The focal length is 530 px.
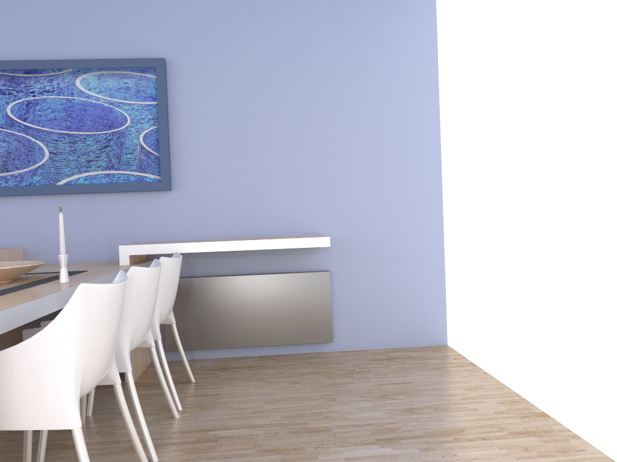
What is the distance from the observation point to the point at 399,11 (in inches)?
151

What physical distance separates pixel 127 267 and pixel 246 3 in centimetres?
202

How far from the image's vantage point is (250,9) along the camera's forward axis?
12.3 ft

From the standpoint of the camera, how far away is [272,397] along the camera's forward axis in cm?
289

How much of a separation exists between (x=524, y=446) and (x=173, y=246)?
2.19 meters

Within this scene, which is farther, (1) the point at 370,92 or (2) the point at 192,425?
(1) the point at 370,92

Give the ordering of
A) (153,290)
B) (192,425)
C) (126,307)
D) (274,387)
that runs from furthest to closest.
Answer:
1. (274,387)
2. (192,425)
3. (153,290)
4. (126,307)

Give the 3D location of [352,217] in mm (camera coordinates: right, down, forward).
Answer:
(313, -97, 3826)

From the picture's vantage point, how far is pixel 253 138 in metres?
3.76

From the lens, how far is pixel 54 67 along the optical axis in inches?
141

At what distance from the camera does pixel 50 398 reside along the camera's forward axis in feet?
5.14

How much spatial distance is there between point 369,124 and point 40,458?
2.82 m

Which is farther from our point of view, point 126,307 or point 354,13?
point 354,13

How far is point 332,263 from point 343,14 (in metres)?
1.77

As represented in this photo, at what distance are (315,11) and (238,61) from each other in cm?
65

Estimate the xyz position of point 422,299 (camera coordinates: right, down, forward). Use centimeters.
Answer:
(83, 50, 388)

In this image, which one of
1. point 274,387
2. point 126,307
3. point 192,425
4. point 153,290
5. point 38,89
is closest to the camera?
point 126,307

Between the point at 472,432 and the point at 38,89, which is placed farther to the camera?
the point at 38,89

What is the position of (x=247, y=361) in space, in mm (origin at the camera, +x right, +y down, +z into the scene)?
(-419, 893, 3658)

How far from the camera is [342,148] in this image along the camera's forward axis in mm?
3812

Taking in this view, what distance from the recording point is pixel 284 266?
3.80 metres

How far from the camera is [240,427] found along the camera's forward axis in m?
2.48

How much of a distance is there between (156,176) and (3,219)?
42.7 inches
